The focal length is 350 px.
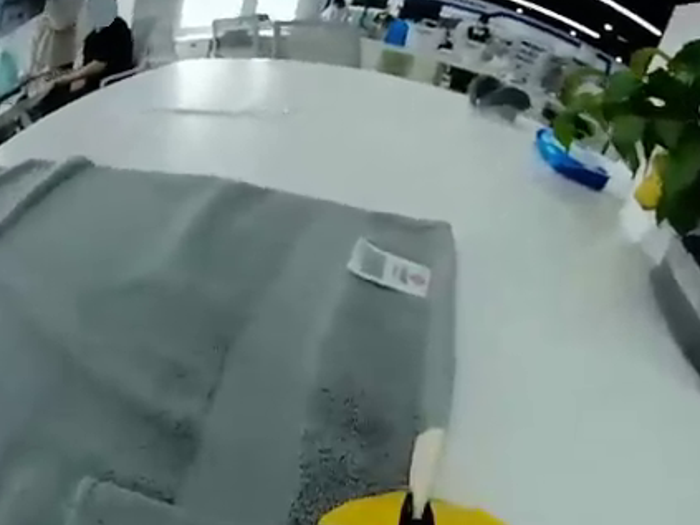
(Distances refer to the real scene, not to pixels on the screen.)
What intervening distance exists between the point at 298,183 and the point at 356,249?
96 millimetres

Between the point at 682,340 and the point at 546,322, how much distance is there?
15.3 cm

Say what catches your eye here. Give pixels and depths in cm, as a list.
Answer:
- white table (596, 390): 15.0 cm
- blue dish (571, 161): 44.9 cm

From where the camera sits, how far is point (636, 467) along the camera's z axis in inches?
4.36

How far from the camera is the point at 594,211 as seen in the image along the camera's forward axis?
374 millimetres

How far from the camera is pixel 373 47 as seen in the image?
248.9cm

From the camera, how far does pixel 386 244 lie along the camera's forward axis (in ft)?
0.740

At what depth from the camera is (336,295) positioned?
0.183m

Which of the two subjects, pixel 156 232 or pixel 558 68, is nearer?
pixel 156 232

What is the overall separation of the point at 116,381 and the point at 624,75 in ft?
1.726

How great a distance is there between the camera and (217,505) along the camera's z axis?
94 millimetres

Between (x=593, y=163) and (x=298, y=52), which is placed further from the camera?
(x=298, y=52)

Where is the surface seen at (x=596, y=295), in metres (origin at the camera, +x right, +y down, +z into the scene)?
(0.189, 0.018, 0.222)

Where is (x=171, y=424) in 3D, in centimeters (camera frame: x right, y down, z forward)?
(-7.4, 5.9, 11.6)

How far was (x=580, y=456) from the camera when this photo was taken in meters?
0.118

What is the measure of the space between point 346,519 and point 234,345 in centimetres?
9.4

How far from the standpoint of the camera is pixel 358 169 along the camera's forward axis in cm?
31.5

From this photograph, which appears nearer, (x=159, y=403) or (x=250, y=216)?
(x=159, y=403)
